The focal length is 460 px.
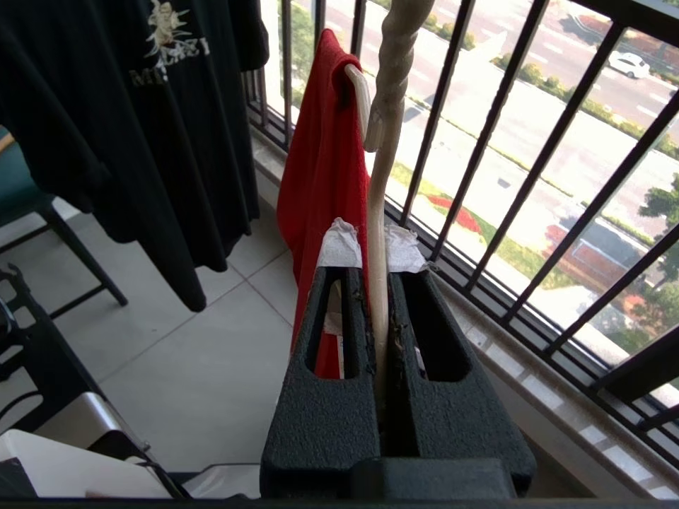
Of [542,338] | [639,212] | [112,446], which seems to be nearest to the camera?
[112,446]

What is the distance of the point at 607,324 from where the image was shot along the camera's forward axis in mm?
1010

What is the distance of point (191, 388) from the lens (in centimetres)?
130.9

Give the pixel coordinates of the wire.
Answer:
[377,234]

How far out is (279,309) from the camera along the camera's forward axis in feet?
4.739

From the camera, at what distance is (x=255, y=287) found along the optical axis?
1.493m

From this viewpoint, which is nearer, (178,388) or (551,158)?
(551,158)

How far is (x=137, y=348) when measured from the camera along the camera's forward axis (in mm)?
1378

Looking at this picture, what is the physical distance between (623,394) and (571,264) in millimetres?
317

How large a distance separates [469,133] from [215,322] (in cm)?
91.9

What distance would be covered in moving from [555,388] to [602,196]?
0.521m

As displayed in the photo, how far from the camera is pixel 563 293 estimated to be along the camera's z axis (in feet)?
3.458

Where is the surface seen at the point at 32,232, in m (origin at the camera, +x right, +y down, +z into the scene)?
(-1.074, -0.076, 1.578)

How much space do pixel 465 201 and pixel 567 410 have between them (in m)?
0.563

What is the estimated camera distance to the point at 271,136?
1572mm

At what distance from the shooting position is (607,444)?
1051 mm

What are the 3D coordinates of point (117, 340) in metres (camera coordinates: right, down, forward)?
(-0.680, 0.264, 1.393)

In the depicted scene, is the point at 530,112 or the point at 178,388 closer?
the point at 530,112
